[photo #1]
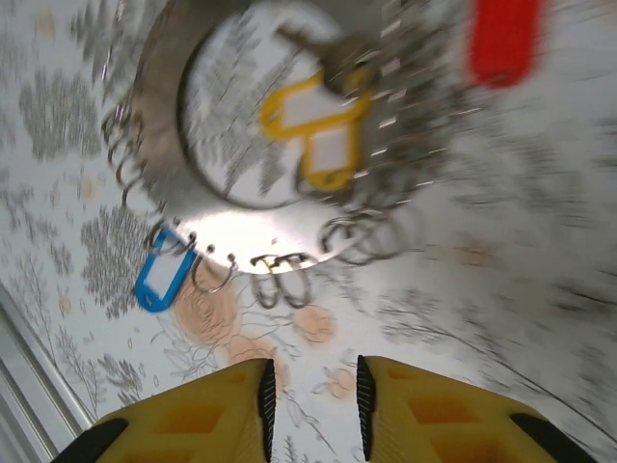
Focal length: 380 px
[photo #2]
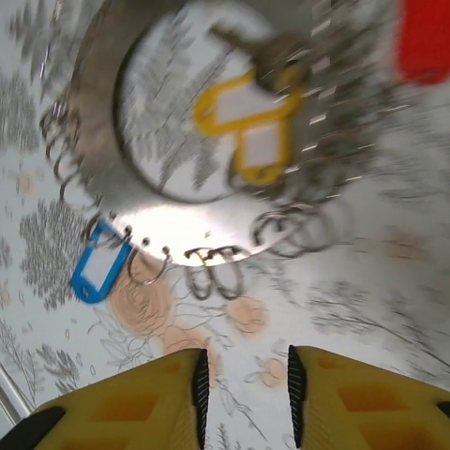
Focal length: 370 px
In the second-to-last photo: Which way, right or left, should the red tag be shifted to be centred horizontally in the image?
left
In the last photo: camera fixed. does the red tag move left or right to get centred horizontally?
left
